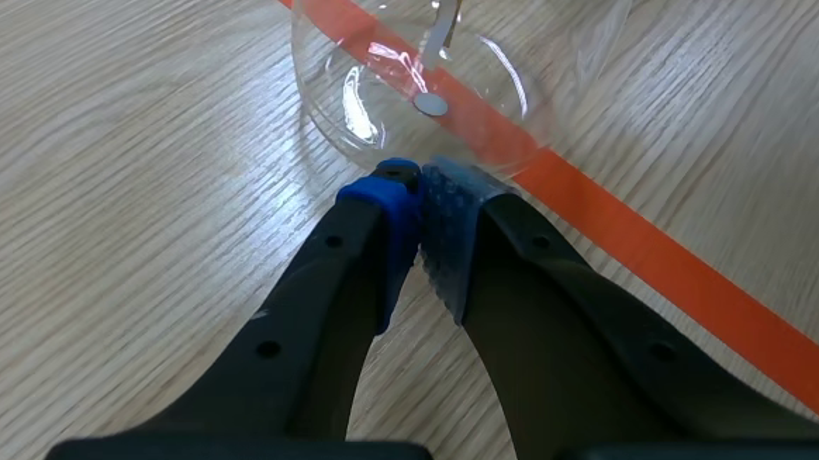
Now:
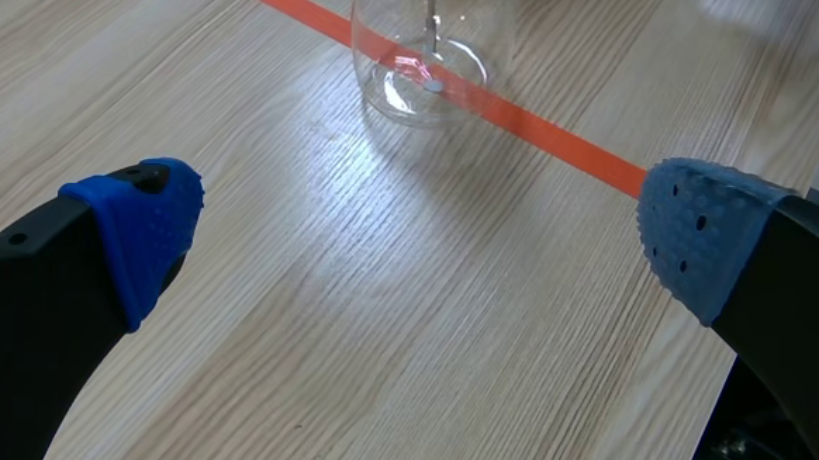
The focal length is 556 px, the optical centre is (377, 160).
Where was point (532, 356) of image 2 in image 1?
out of view
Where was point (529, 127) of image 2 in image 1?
[593, 210]
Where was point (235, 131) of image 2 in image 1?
[49, 126]
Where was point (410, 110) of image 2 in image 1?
[381, 142]
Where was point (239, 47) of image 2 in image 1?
out of view
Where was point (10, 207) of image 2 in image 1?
out of view
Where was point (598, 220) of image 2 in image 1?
hidden
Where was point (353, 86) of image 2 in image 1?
[288, 81]
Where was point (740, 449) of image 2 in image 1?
out of view
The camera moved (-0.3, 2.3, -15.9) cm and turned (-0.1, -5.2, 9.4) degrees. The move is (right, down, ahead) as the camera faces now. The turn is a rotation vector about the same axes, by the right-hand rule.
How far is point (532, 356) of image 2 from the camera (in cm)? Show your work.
In image 1: out of view, so can't triangulate
Depth ≈ 26.6 cm
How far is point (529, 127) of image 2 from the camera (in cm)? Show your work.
In image 1: (593, 210)
Lens distortion: small
Without the rotation = (593, 210) rotated by (0.1, 5.2, -9.4) degrees = (659, 169)
Disparity in x = 659 - 529 = 130 px
Pixels from centre = 659 - 377 = 282 px
Depth = (focal length · move right - pixels from centre · move ahead) / disparity = (556 · (-0.3) - 282 · (-15.9)) / 130 = (-166.8 - (-4483.8)) / 130 = 4317 / 130 = 33.2 cm
